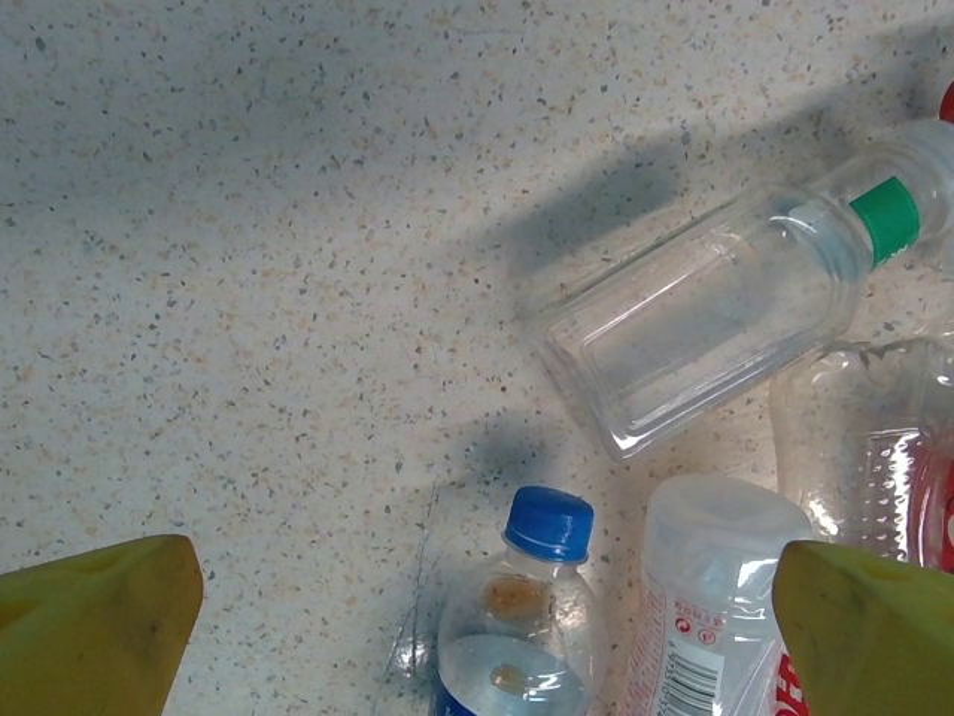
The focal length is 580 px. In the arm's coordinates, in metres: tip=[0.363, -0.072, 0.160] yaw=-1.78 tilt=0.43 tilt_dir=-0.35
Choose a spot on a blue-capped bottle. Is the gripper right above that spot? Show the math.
Blue-capped bottle: at (525, 604)
Where the gripper would land: (463, 422)
Offset right in the picture ~ 0.025 m
Offset up in the picture ~ -0.067 m
Picture right, in the arm's axes = (cos(yaw), sin(yaw)) = (cos(-1.78), sin(-1.78)) = (-0.208, -0.978)
Picture up, in the arm's axes = (-sin(yaw), cos(yaw)) = (0.978, -0.208)
Move = offset right * picture right + offset up * picture up = 0.025 * (-0.208, -0.978) + (-0.067) * (0.978, -0.208) = (-0.071, -0.011) m
Target = tip + move = (0.363, -0.072) + (-0.071, -0.011) = (0.292, -0.083) m
Distance to move = sqrt((-0.071)**2 + (-0.011)**2) = 0.072 m
Lined up (within 0.02 m)? 0.072 >= 0.02, so no
